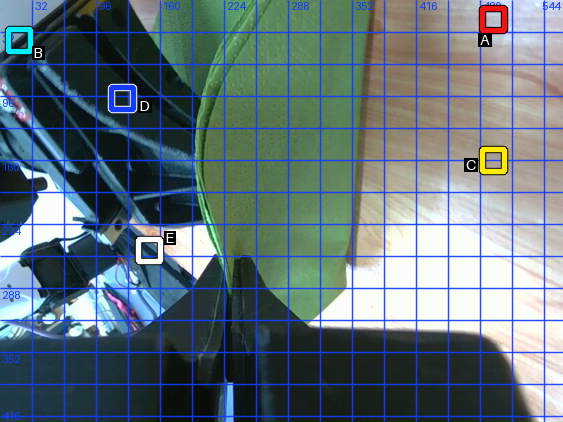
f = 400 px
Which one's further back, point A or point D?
Point D

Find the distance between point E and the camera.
About 49.9 cm

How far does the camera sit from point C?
About 12.9 cm

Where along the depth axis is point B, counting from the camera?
About 14.1 cm

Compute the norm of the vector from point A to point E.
About 45.9 cm

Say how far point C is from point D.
About 13.1 cm

